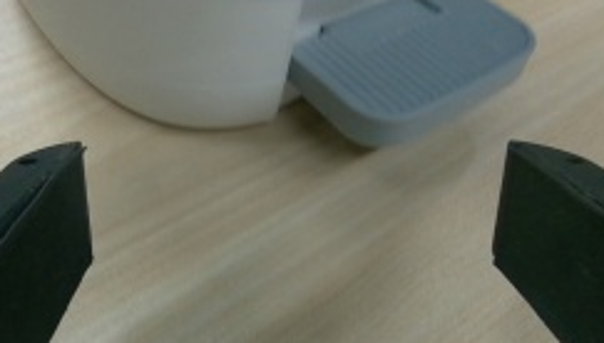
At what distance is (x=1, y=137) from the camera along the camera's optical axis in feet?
0.51

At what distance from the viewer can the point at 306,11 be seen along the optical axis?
145mm

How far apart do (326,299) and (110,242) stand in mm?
59

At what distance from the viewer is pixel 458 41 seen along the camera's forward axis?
159mm

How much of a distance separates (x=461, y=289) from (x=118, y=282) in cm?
9.0

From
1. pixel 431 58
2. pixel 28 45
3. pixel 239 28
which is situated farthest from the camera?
pixel 28 45

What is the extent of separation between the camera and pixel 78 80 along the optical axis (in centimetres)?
17.2

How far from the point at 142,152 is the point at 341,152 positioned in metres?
0.06

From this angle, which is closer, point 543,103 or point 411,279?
point 411,279

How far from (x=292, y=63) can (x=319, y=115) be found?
33 millimetres

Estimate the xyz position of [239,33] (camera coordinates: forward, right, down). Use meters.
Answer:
(0.131, -0.016, -0.034)

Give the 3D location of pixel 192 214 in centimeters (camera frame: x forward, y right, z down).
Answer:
(15.0, -3.1, 1.2)

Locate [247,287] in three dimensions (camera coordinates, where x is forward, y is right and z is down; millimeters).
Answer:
(140, -14, 29)

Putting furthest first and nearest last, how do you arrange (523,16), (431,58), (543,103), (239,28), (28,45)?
(523,16)
(543,103)
(28,45)
(431,58)
(239,28)

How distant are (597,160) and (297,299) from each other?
11.5 cm

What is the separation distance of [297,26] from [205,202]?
56 millimetres

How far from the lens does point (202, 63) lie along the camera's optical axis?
0.14 m

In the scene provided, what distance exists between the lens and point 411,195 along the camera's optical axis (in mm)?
166

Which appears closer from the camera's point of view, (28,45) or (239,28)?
(239,28)

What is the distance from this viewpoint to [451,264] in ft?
0.51

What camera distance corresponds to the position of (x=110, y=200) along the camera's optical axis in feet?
0.49

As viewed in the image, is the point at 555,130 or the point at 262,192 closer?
the point at 262,192

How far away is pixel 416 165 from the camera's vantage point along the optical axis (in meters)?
0.17
